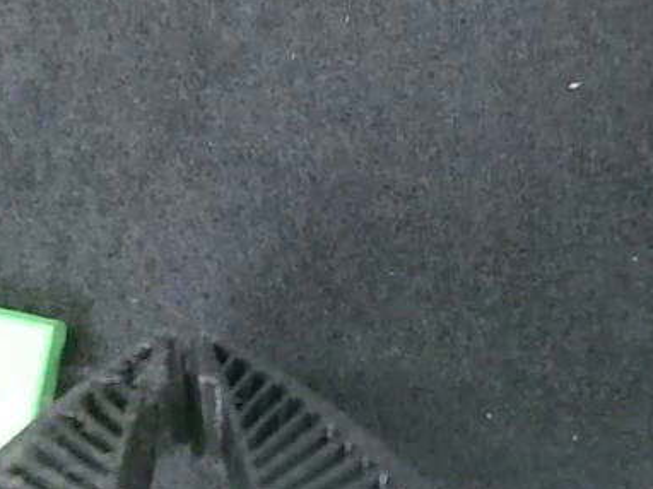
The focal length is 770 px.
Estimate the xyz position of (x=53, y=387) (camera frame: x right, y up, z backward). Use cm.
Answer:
(-5.0, -2.6, -13.9)

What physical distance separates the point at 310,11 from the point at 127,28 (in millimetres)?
34

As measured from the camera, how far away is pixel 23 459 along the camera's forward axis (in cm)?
9.3

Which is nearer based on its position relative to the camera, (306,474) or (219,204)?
(306,474)

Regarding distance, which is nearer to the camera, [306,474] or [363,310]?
[306,474]

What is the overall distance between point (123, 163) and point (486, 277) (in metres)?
0.069

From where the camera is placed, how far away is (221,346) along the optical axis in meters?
0.122

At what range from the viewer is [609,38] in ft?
0.467

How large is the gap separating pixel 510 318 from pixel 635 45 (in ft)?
0.171

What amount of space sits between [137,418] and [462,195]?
0.231 feet

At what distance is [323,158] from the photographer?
142 mm

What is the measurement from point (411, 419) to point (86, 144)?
0.078 metres

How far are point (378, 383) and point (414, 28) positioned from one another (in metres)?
0.064

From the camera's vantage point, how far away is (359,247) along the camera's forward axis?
141mm

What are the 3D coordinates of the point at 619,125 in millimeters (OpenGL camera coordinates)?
(51, 21, -142)

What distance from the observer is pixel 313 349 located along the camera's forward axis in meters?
0.141

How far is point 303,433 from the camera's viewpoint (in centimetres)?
10.6

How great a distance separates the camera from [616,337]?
0.462 feet

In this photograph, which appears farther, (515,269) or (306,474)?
(515,269)

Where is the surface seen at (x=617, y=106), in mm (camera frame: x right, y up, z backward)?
(50, 24, -142)

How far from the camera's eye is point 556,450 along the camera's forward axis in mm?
140
